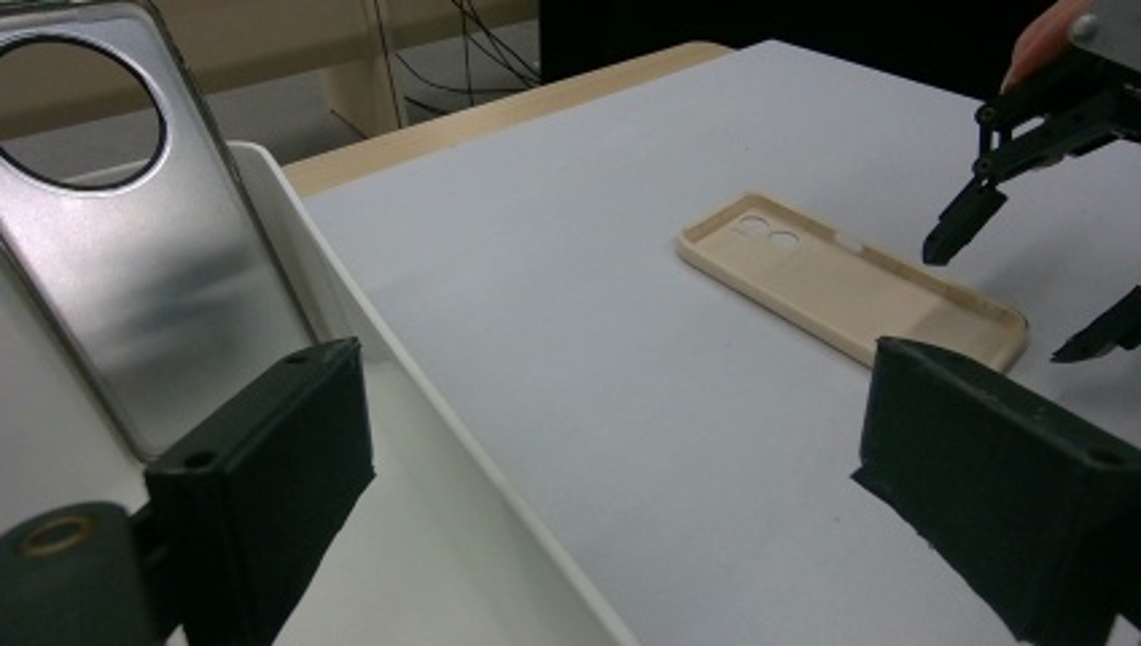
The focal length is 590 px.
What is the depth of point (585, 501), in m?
0.22
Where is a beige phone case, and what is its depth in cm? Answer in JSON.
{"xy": [862, 297], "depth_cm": 31.4}
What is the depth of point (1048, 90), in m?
0.24
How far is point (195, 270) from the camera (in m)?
0.23
